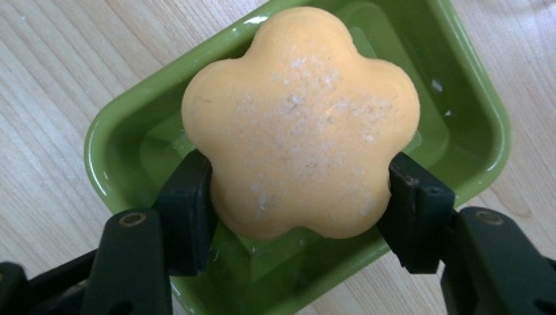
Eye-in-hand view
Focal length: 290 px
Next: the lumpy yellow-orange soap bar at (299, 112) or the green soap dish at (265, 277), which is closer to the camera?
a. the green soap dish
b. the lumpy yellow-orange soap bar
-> b
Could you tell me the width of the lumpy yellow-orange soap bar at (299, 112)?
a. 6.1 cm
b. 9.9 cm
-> a
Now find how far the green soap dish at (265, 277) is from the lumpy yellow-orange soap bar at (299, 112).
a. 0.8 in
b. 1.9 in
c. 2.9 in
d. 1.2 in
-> c
